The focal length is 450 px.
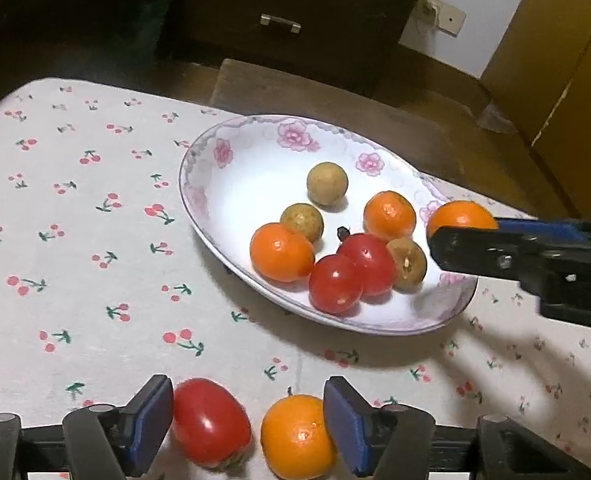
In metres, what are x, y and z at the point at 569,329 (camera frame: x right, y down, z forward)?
(0.221, 0.065, 0.310)

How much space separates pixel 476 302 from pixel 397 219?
0.084m

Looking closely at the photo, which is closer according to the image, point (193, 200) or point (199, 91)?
point (193, 200)

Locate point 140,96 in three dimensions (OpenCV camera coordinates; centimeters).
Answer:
(-12.3, -12.0, 34.2)

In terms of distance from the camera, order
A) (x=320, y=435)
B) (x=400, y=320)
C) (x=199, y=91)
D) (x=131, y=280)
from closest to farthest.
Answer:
(x=320, y=435) < (x=131, y=280) < (x=400, y=320) < (x=199, y=91)

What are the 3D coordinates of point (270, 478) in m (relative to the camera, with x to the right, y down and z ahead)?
(-0.009, 0.096, 0.165)

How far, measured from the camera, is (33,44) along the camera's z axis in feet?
1.221

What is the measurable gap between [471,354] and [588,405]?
0.368ft

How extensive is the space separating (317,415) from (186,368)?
6.3cm

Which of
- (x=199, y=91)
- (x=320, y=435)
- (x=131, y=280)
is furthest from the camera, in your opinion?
(x=199, y=91)

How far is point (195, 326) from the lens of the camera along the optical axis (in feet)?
0.676

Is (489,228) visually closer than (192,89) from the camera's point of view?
Yes

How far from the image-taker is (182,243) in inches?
9.51

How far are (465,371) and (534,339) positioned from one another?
3.28 inches

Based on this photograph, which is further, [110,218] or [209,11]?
[209,11]

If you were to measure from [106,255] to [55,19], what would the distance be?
14.31 inches

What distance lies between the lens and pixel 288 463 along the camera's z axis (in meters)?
0.151

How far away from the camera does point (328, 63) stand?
103.9 centimetres

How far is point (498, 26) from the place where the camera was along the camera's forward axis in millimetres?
1295

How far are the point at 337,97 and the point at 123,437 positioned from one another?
18.00 inches

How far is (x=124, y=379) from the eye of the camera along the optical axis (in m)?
0.173

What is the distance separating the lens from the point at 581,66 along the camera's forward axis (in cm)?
93.7

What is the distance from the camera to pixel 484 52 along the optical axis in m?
1.365
